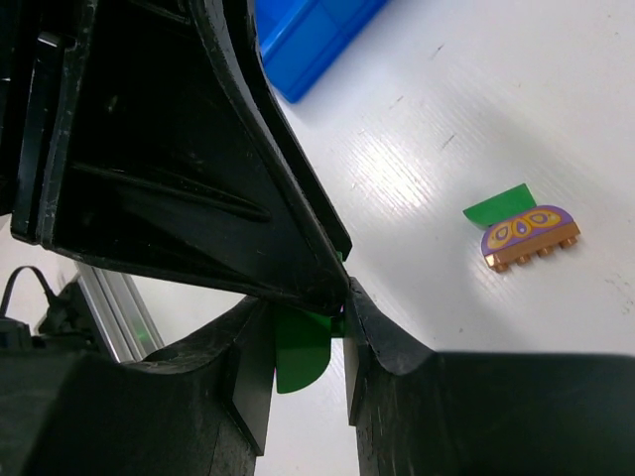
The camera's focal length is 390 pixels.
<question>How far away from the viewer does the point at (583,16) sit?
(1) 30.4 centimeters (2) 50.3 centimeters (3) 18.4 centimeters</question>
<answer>1</answer>
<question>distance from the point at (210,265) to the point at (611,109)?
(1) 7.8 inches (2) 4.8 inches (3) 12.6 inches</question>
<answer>3</answer>
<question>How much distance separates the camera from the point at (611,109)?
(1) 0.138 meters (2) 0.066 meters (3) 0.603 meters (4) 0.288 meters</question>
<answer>4</answer>
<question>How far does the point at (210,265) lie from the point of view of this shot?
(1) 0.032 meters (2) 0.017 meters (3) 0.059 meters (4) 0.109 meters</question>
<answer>4</answer>
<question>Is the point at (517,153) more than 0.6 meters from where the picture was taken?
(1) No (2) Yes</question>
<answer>1</answer>
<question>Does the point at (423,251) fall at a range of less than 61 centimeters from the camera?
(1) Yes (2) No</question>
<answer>1</answer>
